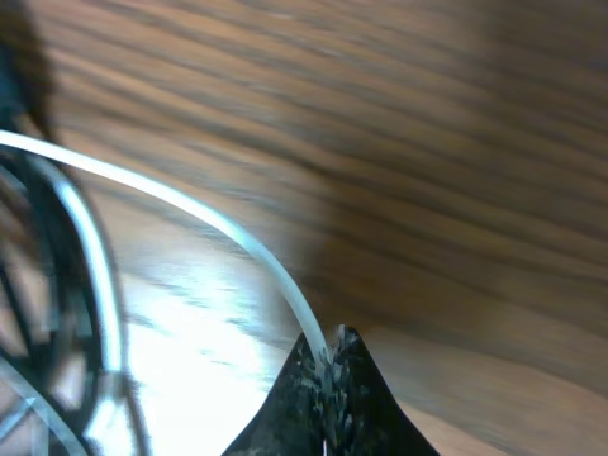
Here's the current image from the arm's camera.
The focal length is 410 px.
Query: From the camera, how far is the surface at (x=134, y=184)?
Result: approx. 11.0 cm
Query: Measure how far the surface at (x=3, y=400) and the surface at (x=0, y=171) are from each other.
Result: approx. 6.5 cm
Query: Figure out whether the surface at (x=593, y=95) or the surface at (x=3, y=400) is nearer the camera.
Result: the surface at (x=593, y=95)
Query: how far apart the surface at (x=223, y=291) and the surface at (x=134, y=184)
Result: approx. 3.7 cm
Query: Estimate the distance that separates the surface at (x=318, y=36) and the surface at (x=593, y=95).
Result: approx. 7.0 cm
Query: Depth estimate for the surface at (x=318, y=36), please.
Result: approx. 10.2 cm
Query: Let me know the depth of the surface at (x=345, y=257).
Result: approx. 10.7 cm
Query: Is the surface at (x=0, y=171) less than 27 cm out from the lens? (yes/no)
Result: yes
